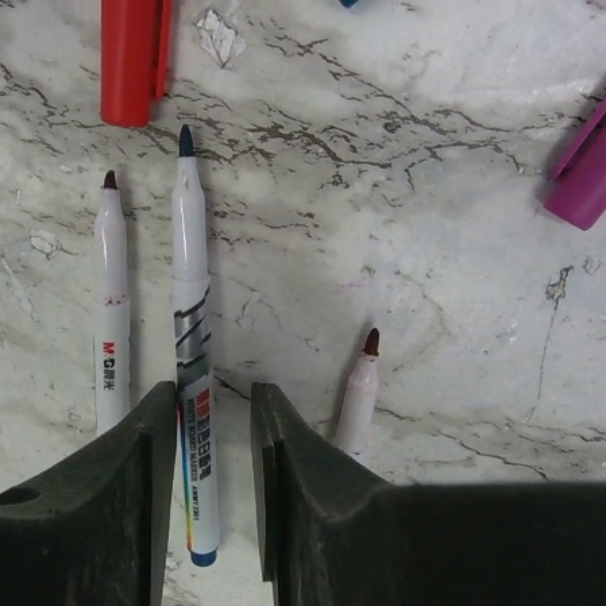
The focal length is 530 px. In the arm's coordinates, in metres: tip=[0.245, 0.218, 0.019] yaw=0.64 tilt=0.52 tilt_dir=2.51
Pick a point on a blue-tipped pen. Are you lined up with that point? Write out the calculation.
Blue-tipped pen: at (192, 339)
Spot straight below the gripper: (214, 391)
Error right in the image: about -0.005 m
Error up in the image: about 0.017 m
Image right, in the arm's axes = (cos(yaw), sin(yaw)) = (cos(0.64), sin(0.64)) = (0.802, 0.597)
Image up, in the arm's axes = (-sin(yaw), cos(yaw)) = (-0.597, 0.802)
Move = error right * image right + error up * image up = -0.005 * (0.802, 0.597) + 0.017 * (-0.597, 0.802) = (-0.014, 0.011) m
Target = tip + move = (0.245, 0.218) + (-0.014, 0.011) = (0.231, 0.229) m
Distance to move = sqrt((-0.014)^2 + 0.011^2) = 0.018 m
Lined up (within 0.02 m)? 0.018 < 0.02, so yes
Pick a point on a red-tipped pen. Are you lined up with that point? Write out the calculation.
Red-tipped pen: at (112, 317)
Spot straight below the gripper: (214, 391)
Error right in the image: about -0.026 m
Error up in the image: about 0.022 m
Image right, in the arm's axes = (cos(yaw), sin(yaw)) = (cos(0.64), sin(0.64)) = (0.802, 0.597)
Image up, in the arm's axes = (-sin(yaw), cos(yaw)) = (-0.597, 0.802)
Move = error right * image right + error up * image up = -0.026 * (0.802, 0.597) + 0.022 * (-0.597, 0.802) = (-0.034, 0.002) m
Target = tip + move = (0.245, 0.218) + (-0.034, 0.002) = (0.211, 0.220) m
Distance to move = sqrt((-0.034)^2 + 0.002^2) = 0.034 m
Lined up (within 0.02 m)? 0.034 >= 0.02, so no
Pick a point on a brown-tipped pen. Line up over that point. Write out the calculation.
Brown-tipped pen: at (358, 392)
Spot straight below the gripper: (214, 391)
Error right in the image: about 0.039 m
Error up in the image: about 0.004 m
Image right, in the arm's axes = (cos(yaw), sin(yaw)) = (cos(0.64), sin(0.64)) = (0.802, 0.597)
Image up, in the arm's axes = (-sin(yaw), cos(yaw)) = (-0.597, 0.802)
Move = error right * image right + error up * image up = 0.039 * (0.802, 0.597) + 0.004 * (-0.597, 0.802) = (0.029, 0.026) m
Target = tip + move = (0.245, 0.218) + (0.029, 0.026) = (0.274, 0.244) m
Distance to move = sqrt(0.029^2 + 0.026^2) = 0.039 m
Lined up to begin with (within 0.02 m)? 0.039 >= 0.02, so no
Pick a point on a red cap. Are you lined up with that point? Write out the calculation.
Red cap: at (135, 56)
Spot straight below the gripper: (214, 391)
Error right in the image: about -0.014 m
Error up in the image: about 0.084 m
Image right, in the arm's axes = (cos(yaw), sin(yaw)) = (cos(0.64), sin(0.64)) = (0.802, 0.597)
Image up, in the arm's axes = (-sin(yaw), cos(yaw)) = (-0.597, 0.802)
Move = error right * image right + error up * image up = -0.014 * (0.802, 0.597) + 0.084 * (-0.597, 0.802) = (-0.061, 0.059) m
Target = tip + move = (0.245, 0.218) + (-0.061, 0.059) = (0.184, 0.277) m
Distance to move = sqrt((-0.061)^2 + 0.059^2) = 0.085 m
Lined up (within 0.02 m)? 0.085 >= 0.02, so no
